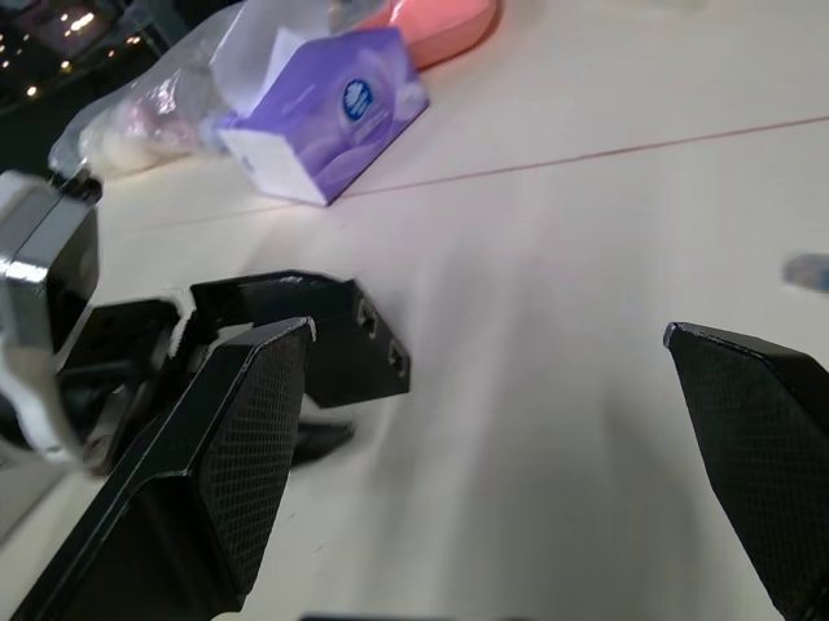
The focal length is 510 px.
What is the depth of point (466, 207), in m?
0.269
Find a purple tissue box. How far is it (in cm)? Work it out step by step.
Pixel: (350, 91)
Edge pixels: (254, 182), (404, 42)
Span in the image = sqrt((404 - 254)^2 + (182 - 42)^2) = 205 px
Real span: about 14.4 cm
Distance = focal length * real span / span in the image = 510 * 14.4 / 205 = 35.8 cm
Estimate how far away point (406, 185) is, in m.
0.311
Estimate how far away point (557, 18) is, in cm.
37.4
